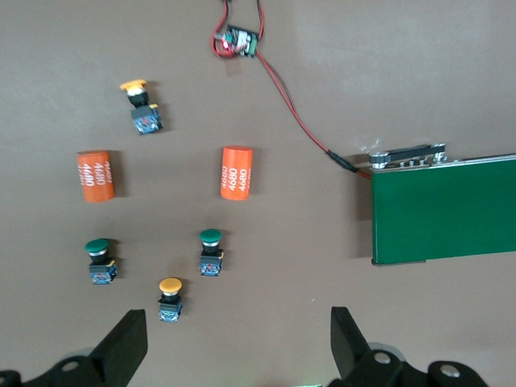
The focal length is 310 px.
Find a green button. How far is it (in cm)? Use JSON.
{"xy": [95, 246], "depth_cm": 54.8}
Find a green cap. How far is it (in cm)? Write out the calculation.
Pixel: (210, 235)
Opposite edges: (199, 236), (221, 236)
Apparent size = 221 - 199 = 22 px
Real size ≈ 3.8 cm
Distance = focal length · real size / apparent size = 310 · 3.8 / 22 = 53.5 cm
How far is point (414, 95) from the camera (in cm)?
48.9
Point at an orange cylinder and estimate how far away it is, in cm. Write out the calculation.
Pixel: (93, 165)
Opposite edges: (91, 151), (99, 202)
Apparent size = √((99 - 91)² + (202 - 151)²) = 52 px
Real size ≈ 8.2 cm
Distance = focal length · real size / apparent size = 310 · 8.2 / 52 = 48.9 cm
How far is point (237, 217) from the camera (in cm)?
55.3
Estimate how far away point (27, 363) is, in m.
0.651
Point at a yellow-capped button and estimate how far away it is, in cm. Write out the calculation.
Pixel: (171, 285)
Opposite edges: (160, 286), (181, 286)
Apparent size = 181 - 160 = 21 px
Real size ≈ 3.9 cm
Distance = focal length · real size / apparent size = 310 · 3.9 / 21 = 57.6 cm
